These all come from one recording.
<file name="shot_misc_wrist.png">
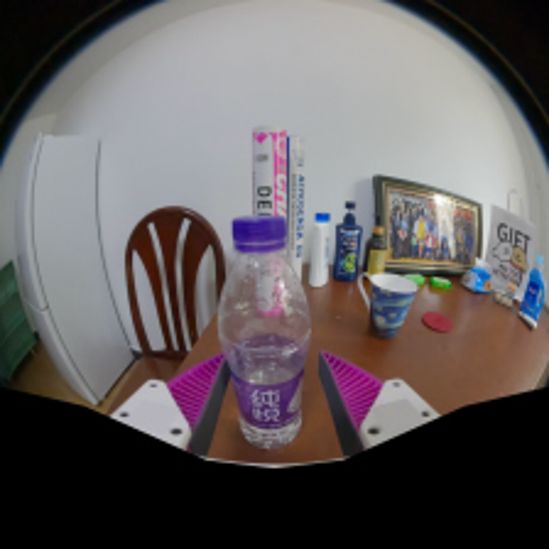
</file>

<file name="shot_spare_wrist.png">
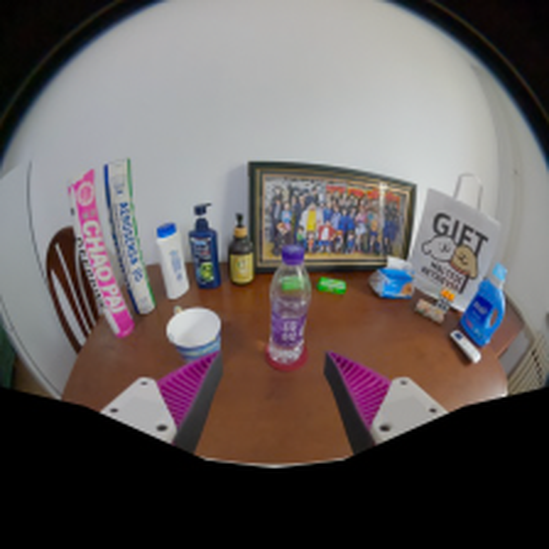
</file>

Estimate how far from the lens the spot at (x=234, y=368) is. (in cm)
37.9

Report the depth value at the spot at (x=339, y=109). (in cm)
52.5

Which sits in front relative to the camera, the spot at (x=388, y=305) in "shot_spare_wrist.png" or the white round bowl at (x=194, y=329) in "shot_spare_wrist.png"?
white round bowl at (x=194, y=329) in "shot_spare_wrist.png"

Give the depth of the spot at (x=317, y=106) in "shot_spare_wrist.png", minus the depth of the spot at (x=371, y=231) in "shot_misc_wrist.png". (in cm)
-22.2

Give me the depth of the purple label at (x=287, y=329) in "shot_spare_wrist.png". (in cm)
34.1

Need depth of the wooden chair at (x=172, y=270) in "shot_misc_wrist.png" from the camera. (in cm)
70.3

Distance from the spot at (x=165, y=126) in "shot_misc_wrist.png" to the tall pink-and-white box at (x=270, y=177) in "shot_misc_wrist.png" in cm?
69.9

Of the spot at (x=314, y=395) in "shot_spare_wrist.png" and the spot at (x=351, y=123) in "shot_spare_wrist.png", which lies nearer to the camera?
spot at (x=314, y=395) in "shot_spare_wrist.png"

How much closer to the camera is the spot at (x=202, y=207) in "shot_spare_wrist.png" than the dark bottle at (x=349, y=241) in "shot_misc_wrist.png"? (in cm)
8.7

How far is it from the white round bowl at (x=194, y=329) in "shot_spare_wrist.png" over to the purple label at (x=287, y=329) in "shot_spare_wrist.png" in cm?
16.2

